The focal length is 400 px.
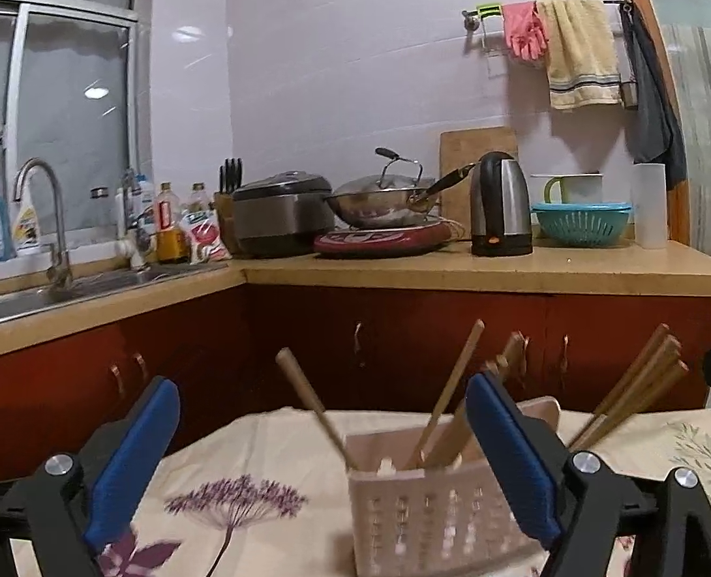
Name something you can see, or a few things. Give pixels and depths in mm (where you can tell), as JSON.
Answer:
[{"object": "pale pink slotted utensil holder", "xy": [423, 517], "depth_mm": 257}, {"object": "kitchen counter", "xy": [514, 271], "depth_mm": 674}, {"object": "floral tablecloth", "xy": [254, 551], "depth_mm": 326}, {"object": "sink", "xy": [12, 303]}]

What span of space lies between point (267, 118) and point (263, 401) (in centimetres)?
114.3

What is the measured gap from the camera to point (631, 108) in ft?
2.852

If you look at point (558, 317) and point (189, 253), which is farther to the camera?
point (189, 253)

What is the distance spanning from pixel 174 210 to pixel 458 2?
1206mm

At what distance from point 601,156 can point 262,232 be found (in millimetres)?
1045

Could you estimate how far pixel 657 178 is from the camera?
0.759 m

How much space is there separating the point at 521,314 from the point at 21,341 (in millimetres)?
880

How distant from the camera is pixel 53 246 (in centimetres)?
90.2

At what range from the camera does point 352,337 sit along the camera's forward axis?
88.5 cm

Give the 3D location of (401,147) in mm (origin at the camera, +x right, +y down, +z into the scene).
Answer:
(164, -481, 1310)

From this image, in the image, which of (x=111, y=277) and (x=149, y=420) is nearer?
(x=149, y=420)

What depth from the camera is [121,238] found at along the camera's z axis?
3.862ft

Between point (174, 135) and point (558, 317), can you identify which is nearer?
point (558, 317)

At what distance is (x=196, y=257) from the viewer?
1.147 m

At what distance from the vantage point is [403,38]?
3.951ft

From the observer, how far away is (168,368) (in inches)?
31.28

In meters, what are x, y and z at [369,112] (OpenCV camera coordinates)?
(0.059, -0.628, 1.335)
